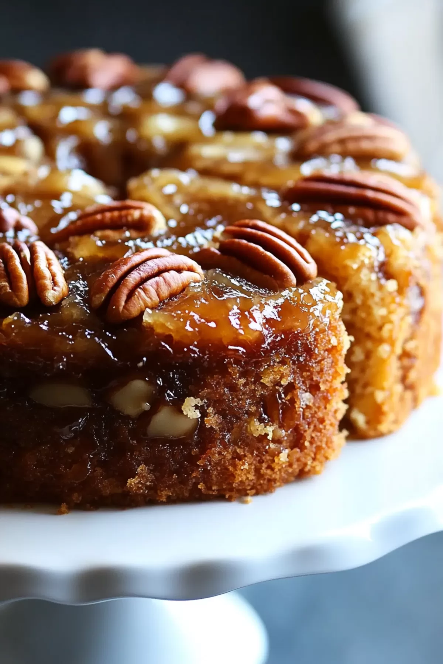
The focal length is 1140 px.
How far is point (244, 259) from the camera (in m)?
0.240
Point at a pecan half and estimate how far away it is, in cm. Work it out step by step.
Position in the image: (359, 197)
Endpoints: (288, 185), (419, 209)
Apparent size = √((419 − 288)² + (209 − 185)²) = 133 px
Physical size ≈ 3.1 cm
Depth = focal length × physical size ÷ apparent size = 1140 × 3.1 ÷ 133 = 26.6 cm
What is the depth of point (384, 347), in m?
0.252
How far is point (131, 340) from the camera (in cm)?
22.3
